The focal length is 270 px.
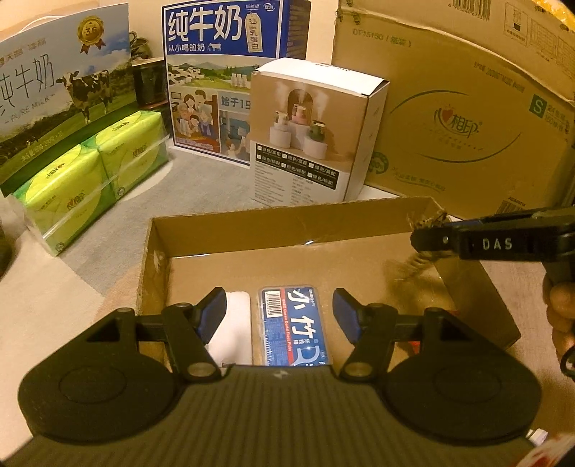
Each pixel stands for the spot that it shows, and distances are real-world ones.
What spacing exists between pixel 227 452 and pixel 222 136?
444 millimetres

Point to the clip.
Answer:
(423, 221)

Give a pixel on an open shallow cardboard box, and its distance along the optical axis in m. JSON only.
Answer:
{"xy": [287, 226], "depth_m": 0.291}

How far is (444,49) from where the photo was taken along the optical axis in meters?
0.240

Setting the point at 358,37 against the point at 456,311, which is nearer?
the point at 456,311

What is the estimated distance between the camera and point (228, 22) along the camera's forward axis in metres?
0.286

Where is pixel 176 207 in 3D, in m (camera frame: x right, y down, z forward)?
(-0.145, -0.028, 0.357)

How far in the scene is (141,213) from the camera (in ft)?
1.126

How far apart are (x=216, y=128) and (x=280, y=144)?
6.90 inches

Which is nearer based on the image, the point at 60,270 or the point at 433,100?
the point at 60,270

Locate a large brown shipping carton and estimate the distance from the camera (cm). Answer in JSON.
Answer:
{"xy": [467, 107], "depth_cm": 27.3}

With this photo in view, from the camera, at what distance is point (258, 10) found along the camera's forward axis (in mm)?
263

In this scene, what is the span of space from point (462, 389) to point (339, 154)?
0.252 metres

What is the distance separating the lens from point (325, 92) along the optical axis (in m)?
0.233

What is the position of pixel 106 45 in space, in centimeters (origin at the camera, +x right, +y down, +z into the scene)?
(-25.7, -26.9, 26.3)

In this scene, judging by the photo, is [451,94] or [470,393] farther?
[451,94]

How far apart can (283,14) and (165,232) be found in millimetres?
299

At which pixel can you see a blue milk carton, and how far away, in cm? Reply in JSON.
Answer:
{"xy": [223, 72], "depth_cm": 34.3}

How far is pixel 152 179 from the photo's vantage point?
15.75 inches

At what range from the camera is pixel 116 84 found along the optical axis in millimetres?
318

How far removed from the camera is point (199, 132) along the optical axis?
437mm

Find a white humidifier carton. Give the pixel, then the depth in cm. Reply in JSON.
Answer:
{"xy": [312, 133], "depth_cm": 26.8}

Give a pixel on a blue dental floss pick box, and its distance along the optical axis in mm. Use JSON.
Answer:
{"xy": [293, 326], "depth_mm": 212}
